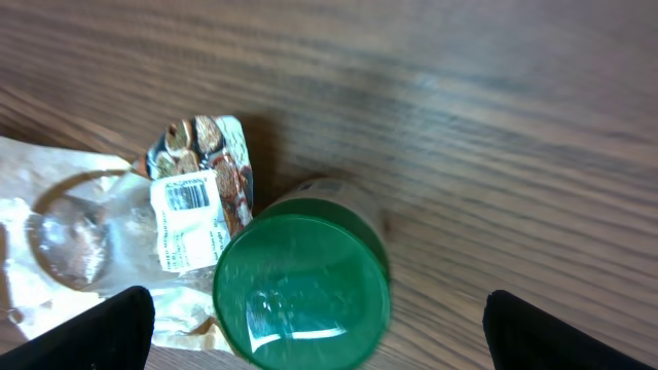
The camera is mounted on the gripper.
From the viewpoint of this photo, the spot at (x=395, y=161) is 19 cm away.
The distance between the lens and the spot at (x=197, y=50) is 19 cm.
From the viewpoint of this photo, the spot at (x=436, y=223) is 19 cm away.
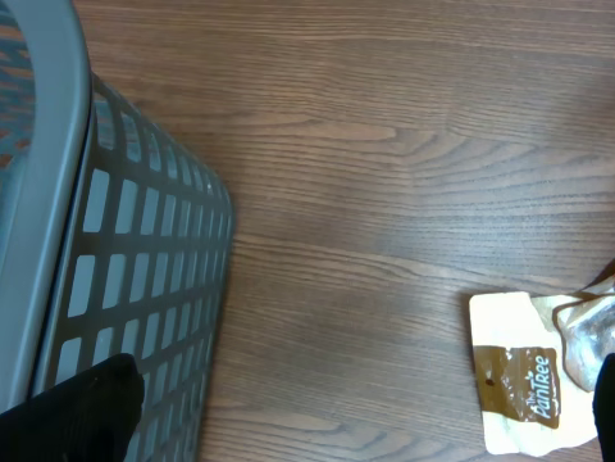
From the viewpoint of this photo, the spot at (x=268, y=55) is 43 cm away.
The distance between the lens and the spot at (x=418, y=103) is 39 cm.
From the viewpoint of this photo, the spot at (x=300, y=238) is 41 cm away.
